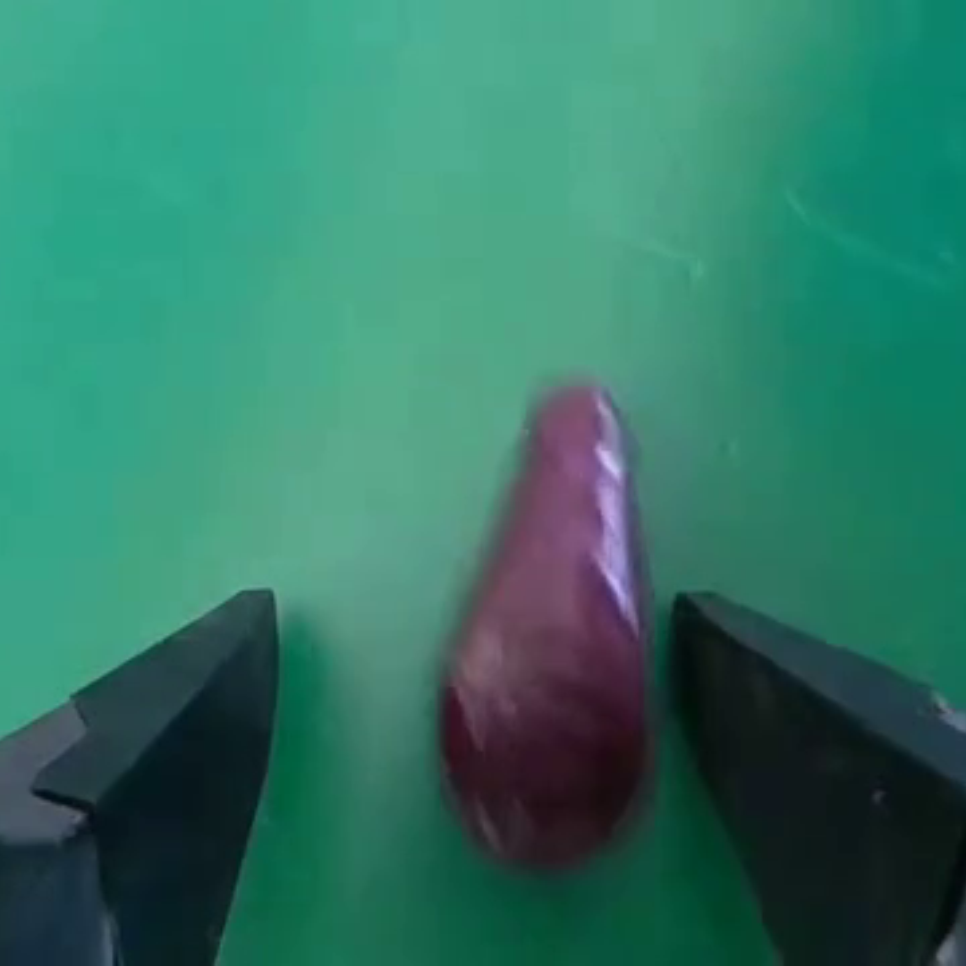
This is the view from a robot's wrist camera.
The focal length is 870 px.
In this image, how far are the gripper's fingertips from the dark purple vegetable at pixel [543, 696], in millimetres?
23 millimetres

